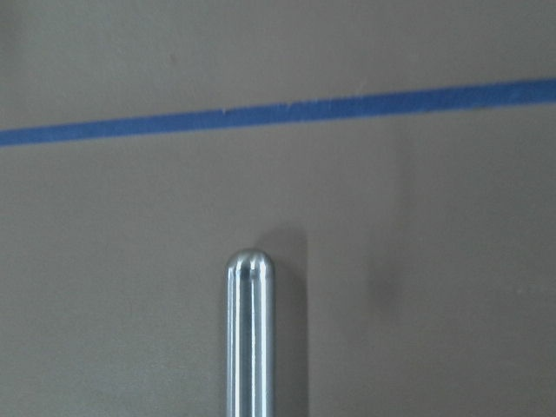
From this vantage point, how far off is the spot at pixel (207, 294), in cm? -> 21.8cm
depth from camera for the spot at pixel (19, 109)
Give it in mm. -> 250mm
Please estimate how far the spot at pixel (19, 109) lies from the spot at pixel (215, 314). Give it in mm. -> 176mm
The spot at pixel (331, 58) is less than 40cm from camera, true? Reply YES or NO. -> YES
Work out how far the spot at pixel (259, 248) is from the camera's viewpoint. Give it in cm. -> 20.8cm
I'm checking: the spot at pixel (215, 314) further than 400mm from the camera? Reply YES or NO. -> NO
